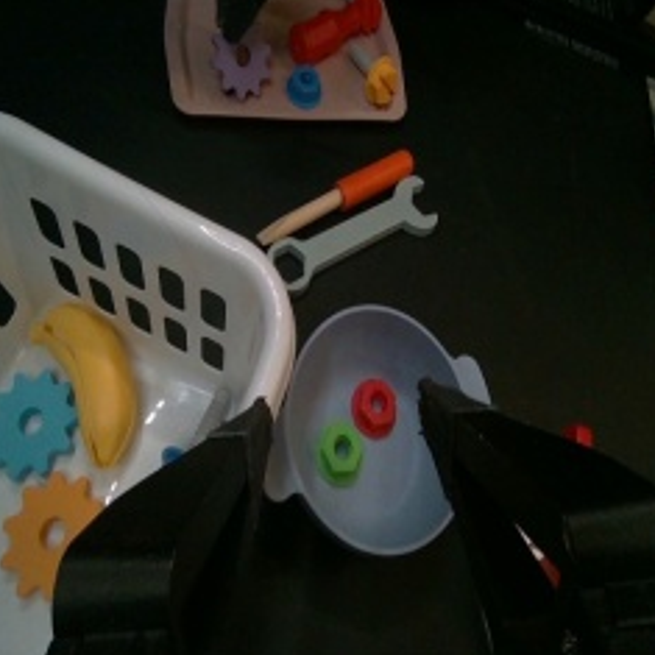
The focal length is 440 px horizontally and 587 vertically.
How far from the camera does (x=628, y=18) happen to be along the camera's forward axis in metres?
0.55

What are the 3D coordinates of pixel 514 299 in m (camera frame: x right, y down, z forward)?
(0.166, -0.019, 0.384)

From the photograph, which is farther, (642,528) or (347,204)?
(347,204)

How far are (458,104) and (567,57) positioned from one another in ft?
0.56

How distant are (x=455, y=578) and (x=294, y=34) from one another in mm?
383

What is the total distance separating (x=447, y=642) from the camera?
0.29 m

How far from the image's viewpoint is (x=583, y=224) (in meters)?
0.43

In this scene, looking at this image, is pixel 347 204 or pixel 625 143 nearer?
pixel 347 204

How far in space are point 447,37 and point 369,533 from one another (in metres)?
0.41

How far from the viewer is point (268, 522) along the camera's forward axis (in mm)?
292

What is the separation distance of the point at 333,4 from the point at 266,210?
209mm

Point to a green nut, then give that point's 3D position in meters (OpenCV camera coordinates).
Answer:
(341, 452), at (0.010, 0.065, 0.300)

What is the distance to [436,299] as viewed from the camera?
0.37 meters

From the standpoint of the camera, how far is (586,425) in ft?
1.17

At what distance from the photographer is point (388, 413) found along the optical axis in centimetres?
30.7

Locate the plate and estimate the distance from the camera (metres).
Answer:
(391, 497), 0.299 metres

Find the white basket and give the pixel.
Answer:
(121, 246)

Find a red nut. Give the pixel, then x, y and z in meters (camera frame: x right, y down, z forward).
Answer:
(374, 405), at (0.034, 0.042, 0.315)

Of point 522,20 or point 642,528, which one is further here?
point 522,20

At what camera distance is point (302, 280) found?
34.6 centimetres

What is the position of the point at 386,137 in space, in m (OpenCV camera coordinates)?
(0.056, -0.135, 0.418)
